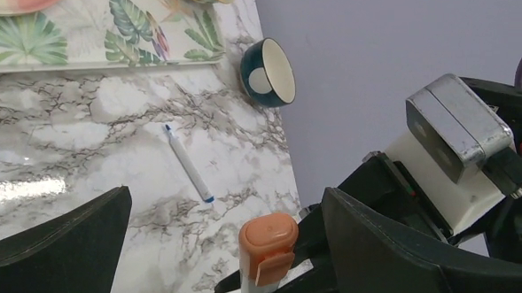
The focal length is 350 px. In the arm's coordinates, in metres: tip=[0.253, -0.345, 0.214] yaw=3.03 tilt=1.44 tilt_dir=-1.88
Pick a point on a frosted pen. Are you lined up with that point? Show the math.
Frosted pen: at (176, 145)
Going straight down, the gripper lands at: (10, 248)
Offset right in the picture ≈ 0.145 m
Offset up in the picture ≈ 0.144 m
Picture right, in the arm's axes = (cos(yaw), sin(yaw)) = (cos(3.03), sin(3.03)) = (-0.994, 0.111)
Picture up, in the arm's axes = (-sin(yaw), cos(yaw)) = (-0.111, -0.994)
Move = offset right × picture right + offset up × picture up = 0.145 × (-0.994, 0.111) + 0.144 × (-0.111, -0.994) = (-0.160, -0.127) m
Target = tip + move = (0.253, -0.345) + (-0.160, -0.127) = (0.093, -0.472) m
Distance to move = √((-0.160)² + (-0.127)²) = 0.204 m
Lined up (within 0.02 m)? 0.204 ≥ 0.02, so no
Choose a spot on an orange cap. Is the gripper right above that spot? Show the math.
Orange cap: at (267, 237)
Going straight down, the gripper lands at: (10, 248)
Offset right in the picture ≈ -0.002 m
Offset up in the picture ≈ -0.020 m (measured in the arm's xy plane; from this camera angle, the point appears above the landing spot)
Picture right, in the arm's axes = (cos(yaw), sin(yaw)) = (cos(3.03), sin(3.03)) = (-0.994, 0.111)
Picture up, in the arm's axes = (-sin(yaw), cos(yaw)) = (-0.111, -0.994)
Move = offset right × picture right + offset up × picture up = -0.002 × (-0.994, 0.111) + (-0.020) × (-0.111, -0.994) = (0.004, 0.020) m
Target = tip + move = (0.253, -0.345) + (0.004, 0.020) = (0.257, -0.325) m
Distance to move = √(0.004² + 0.020²) = 0.02040 m
Lined up (within 0.02 m)? 0.02040 ≥ 0.02, so no
